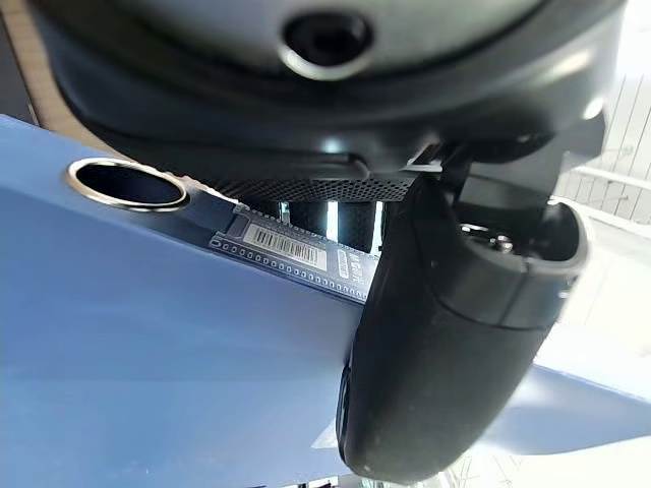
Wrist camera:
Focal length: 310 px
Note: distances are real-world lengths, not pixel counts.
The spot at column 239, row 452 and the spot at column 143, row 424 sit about 1.9 inches from each other.
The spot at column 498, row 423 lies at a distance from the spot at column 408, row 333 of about 4.0 inches.
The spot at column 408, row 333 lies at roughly 2.8 inches from the camera.
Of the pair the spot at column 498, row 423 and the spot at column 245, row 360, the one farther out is the spot at column 498, row 423.
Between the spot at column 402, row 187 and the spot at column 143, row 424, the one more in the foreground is the spot at column 402, row 187.
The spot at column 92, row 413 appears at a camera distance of 4.8 inches.
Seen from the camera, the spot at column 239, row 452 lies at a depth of 6.0 inches.
